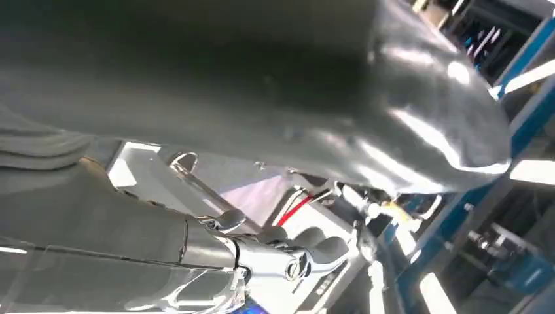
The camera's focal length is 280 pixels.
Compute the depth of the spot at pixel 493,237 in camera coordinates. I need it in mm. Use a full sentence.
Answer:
Looking through the camera, the spot at pixel 493,237 is about 1821 millimeters away.
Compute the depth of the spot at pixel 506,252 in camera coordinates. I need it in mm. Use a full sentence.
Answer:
Looking through the camera, the spot at pixel 506,252 is about 1780 millimeters away.
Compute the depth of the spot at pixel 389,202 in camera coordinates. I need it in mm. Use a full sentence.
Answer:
Looking through the camera, the spot at pixel 389,202 is about 1896 millimeters away.
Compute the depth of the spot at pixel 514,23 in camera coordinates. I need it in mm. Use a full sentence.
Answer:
Looking through the camera, the spot at pixel 514,23 is about 4915 millimeters away.
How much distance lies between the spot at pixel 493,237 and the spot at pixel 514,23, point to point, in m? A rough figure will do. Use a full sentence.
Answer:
The 3D distance between the spot at pixel 493,237 and the spot at pixel 514,23 comes to 5.03 meters.
